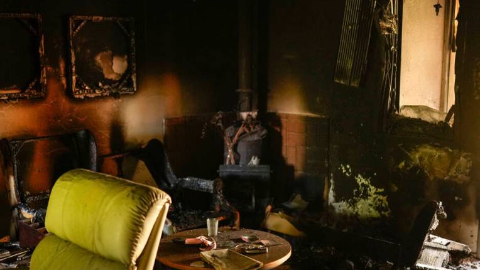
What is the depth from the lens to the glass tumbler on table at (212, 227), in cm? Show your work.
Edges: (214, 217), (214, 239)
Actual size across the line of sight ≈ 15.3 cm
Size in the image = 239 - 217 = 22 px
Focal length ≈ 610 px
Distance from the camera = focal length * actual size / size in the image = 610 * 15.3 / 22 = 424.2 cm
